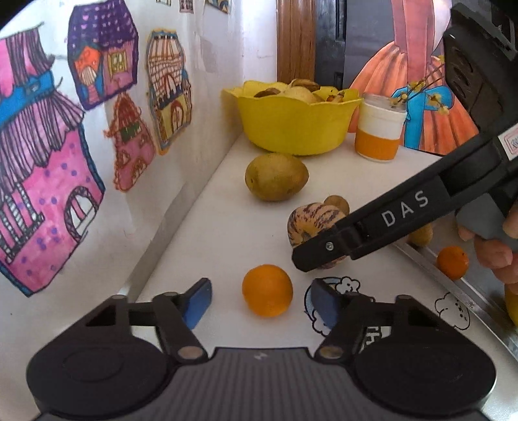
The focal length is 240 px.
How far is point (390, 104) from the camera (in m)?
0.290
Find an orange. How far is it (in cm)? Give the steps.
Location: (267, 285)
Endpoints: (257, 267), (278, 315)
Span in pixels = sqrt((278 - 257)^2 + (315 - 267)^2) = 52 px
Real span: about 3.3 cm
Depth = focal length * real span / span in pixels = 240 * 3.3 / 52 = 15.2 cm
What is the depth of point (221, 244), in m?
0.202
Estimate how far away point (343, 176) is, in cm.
30.3
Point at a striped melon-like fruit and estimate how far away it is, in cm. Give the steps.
Location: (308, 220)
Endpoints: (287, 232), (334, 206)
Span in pixels = sqrt((334 - 287)^2 + (232 - 206)^2) = 54 px
Real span: about 4.0 cm
Depth = focal length * real span / span in pixels = 240 * 4.0 / 54 = 17.8 cm
